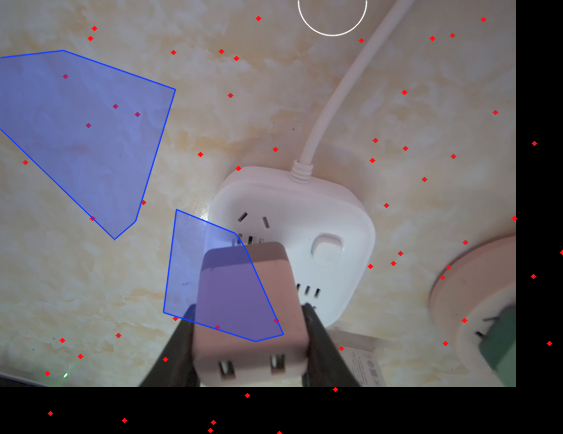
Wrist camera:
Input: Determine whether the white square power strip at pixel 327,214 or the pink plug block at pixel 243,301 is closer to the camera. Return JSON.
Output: {"result": "pink plug block"}
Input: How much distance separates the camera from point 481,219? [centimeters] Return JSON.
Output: {"result_cm": 14.3}
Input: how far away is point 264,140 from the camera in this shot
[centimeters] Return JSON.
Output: {"result_cm": 13.6}
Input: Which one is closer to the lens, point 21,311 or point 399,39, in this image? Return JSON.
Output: {"result": "point 399,39"}
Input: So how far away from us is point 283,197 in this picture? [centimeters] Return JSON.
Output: {"result_cm": 11.7}
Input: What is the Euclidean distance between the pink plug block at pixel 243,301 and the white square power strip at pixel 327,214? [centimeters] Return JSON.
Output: {"result_cm": 6.3}
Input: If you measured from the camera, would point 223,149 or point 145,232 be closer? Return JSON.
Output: {"result": "point 223,149"}
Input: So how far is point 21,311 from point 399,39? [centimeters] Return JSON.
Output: {"result_cm": 40.8}
